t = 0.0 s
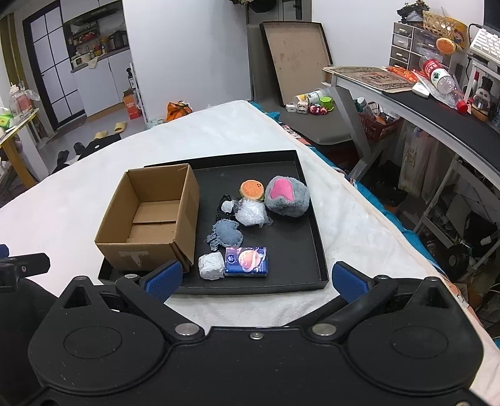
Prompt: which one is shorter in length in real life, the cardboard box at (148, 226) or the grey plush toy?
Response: The grey plush toy.

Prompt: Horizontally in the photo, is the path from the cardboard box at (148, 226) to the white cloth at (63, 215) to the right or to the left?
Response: Left.

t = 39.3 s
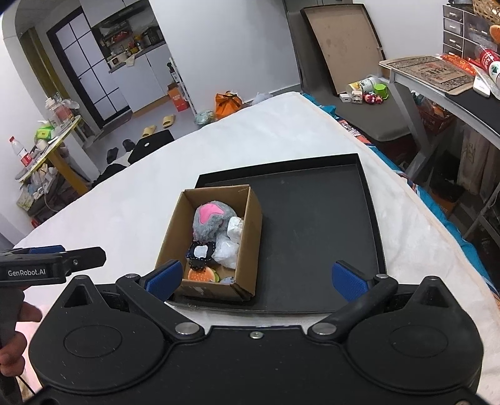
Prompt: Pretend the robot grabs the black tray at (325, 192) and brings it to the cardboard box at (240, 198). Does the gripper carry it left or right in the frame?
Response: Left.

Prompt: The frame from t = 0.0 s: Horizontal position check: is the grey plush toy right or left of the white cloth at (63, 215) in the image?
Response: Right.

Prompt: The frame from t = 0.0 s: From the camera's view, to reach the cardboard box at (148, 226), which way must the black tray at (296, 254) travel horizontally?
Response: Left.

